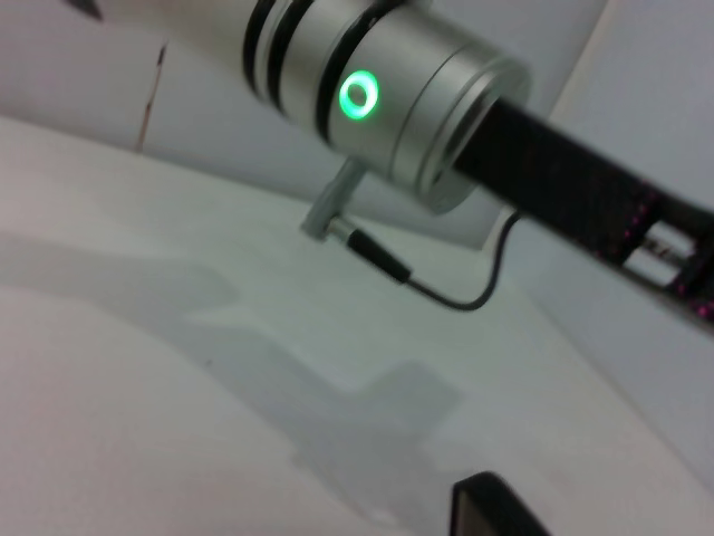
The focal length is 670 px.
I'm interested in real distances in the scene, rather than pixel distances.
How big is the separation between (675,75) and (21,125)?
513 millimetres

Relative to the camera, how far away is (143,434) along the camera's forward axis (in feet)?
0.975

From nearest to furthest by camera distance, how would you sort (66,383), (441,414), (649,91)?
(66,383)
(441,414)
(649,91)

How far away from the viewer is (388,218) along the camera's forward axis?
659 mm

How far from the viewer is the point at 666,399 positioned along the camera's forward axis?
49.4cm

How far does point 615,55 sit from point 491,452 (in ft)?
1.265

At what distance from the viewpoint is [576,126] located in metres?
0.619

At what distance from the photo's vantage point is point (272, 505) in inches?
11.50

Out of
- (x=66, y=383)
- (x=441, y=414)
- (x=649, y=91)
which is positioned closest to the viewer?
(x=66, y=383)

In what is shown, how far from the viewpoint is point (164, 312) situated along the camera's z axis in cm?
38.5

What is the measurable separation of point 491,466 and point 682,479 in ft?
0.534

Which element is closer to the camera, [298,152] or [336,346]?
[336,346]

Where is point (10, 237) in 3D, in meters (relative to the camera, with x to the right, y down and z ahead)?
(-0.202, -0.019, 0.390)

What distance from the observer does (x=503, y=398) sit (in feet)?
1.494

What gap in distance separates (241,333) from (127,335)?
2.63 inches

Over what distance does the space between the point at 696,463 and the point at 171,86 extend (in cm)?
48.1

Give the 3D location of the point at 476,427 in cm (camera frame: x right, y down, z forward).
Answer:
(6.8, 9.5, 41.1)

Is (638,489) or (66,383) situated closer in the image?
(66,383)

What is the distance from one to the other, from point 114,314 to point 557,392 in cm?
31.1

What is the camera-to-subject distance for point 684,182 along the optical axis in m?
0.514

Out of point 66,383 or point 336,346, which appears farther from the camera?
point 336,346

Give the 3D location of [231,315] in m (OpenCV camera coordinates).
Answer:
(-0.081, 0.028, 0.409)

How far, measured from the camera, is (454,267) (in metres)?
0.637
